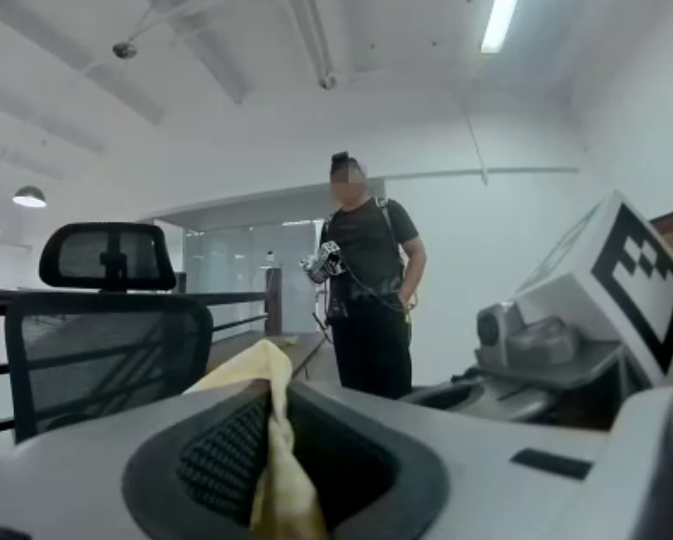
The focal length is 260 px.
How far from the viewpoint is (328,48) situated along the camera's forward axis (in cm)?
209.6

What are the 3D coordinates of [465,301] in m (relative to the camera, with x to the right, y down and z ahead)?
(1.288, 0.317, 2.536)

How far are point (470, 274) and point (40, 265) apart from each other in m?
2.968

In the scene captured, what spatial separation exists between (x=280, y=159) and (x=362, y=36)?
1.600 m

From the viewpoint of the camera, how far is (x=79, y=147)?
252.5 cm

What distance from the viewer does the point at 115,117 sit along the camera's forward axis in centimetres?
243.7

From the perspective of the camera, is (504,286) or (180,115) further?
(180,115)

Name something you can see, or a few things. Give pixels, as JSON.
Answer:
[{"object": "garment", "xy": [286, 475]}]

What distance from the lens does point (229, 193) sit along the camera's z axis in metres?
2.830

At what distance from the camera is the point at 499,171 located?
2.465 metres

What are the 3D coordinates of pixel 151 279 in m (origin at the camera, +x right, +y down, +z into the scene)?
(-0.444, 0.029, 0.515)

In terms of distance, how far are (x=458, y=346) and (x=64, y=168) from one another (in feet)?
21.515

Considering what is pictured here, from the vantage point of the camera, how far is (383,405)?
0.081m

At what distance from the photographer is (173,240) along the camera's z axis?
158.08 inches

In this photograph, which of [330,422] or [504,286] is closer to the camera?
[330,422]

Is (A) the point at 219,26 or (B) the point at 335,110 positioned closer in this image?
(A) the point at 219,26

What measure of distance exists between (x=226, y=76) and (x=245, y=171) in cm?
120.6

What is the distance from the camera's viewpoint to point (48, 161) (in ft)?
7.880
